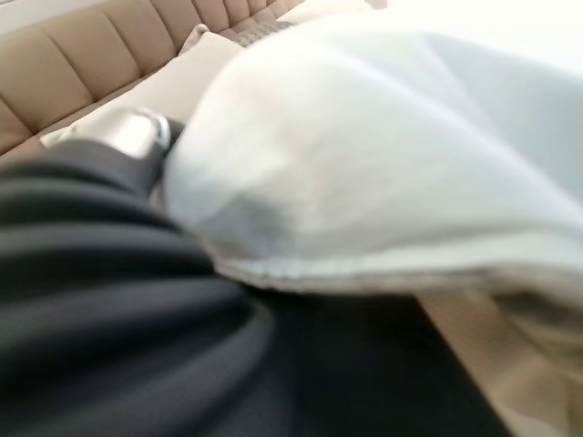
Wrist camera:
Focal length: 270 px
What's the camera depth reading for the point at (77,120)?

0.705 meters

